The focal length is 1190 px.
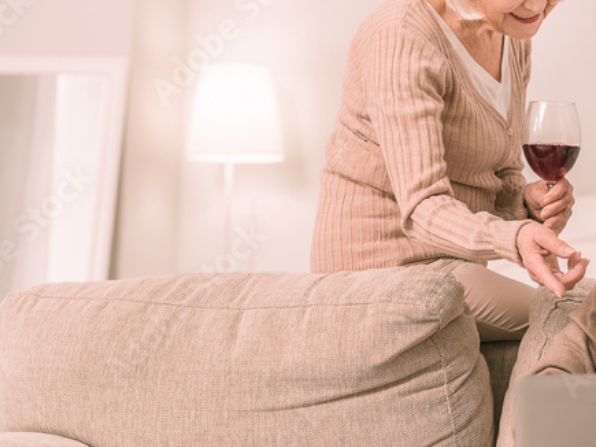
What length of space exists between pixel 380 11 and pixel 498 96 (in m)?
0.26

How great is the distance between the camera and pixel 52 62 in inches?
177

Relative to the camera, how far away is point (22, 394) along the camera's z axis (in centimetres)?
207

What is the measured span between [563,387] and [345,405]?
64 centimetres

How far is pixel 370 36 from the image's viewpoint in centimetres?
200

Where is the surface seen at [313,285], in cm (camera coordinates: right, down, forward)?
(3, 10, 198)

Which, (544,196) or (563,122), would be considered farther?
(544,196)

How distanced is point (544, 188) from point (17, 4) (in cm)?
303

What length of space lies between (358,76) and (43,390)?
0.77m

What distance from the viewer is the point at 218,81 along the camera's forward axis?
4.37 m

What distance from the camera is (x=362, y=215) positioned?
2.06 meters

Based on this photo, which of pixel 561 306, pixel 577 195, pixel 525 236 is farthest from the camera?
pixel 577 195

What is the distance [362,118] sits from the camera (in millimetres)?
2054

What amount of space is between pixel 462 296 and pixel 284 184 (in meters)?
2.79

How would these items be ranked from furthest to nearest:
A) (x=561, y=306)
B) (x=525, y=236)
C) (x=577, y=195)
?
(x=577, y=195) > (x=561, y=306) > (x=525, y=236)

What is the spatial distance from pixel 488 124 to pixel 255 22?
9.04ft

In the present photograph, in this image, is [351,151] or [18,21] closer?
[351,151]

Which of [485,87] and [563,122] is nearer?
[563,122]

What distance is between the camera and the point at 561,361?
1.73 meters

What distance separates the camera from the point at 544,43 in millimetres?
4370

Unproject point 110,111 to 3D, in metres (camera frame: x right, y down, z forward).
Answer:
(-0.69, -0.41, 4.44)

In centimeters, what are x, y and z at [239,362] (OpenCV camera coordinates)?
(-10, 23, 193)

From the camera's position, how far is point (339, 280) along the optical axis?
6.43 ft
